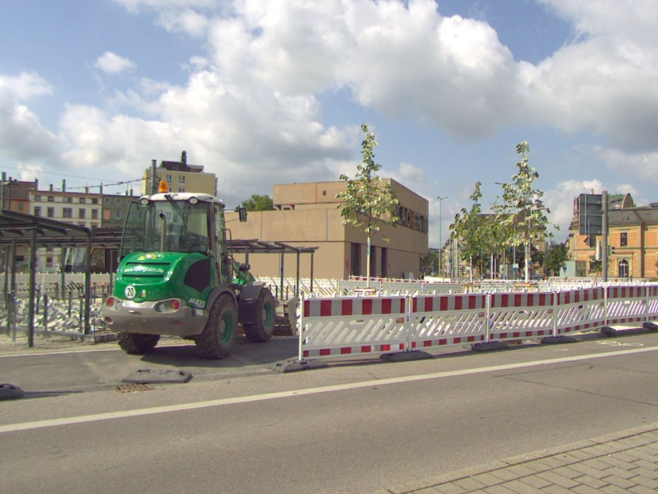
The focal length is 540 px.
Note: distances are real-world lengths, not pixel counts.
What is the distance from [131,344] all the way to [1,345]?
3.30m

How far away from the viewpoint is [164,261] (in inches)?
325

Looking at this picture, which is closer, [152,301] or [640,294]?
[152,301]

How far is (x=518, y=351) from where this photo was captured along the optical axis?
9.83 metres

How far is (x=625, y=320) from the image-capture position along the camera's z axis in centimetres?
1449

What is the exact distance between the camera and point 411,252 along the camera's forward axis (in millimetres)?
44115

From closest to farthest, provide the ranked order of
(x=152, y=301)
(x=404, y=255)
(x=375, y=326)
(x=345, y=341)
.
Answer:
1. (x=152, y=301)
2. (x=345, y=341)
3. (x=375, y=326)
4. (x=404, y=255)

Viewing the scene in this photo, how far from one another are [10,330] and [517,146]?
17.0m

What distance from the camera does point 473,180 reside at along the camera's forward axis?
84.8 feet

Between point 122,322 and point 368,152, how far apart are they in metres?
10.9

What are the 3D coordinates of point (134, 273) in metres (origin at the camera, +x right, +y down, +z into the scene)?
(-3.02, 0.39, 8.22)

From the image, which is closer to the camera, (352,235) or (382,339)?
(382,339)

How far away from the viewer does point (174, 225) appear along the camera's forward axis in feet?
29.8

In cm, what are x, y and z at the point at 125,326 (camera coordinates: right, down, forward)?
(-318, 119, 825)

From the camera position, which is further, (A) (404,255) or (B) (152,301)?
(A) (404,255)

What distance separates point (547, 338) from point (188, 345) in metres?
7.42

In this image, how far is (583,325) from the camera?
43.4 feet

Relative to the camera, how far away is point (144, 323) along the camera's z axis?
8125mm

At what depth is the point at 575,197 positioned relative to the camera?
1304 inches

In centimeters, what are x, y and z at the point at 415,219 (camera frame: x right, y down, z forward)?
(711, -221, 4568)

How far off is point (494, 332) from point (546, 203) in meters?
10.1

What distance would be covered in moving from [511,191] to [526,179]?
83 centimetres

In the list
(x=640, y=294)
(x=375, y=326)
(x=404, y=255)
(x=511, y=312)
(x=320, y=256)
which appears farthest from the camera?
(x=404, y=255)
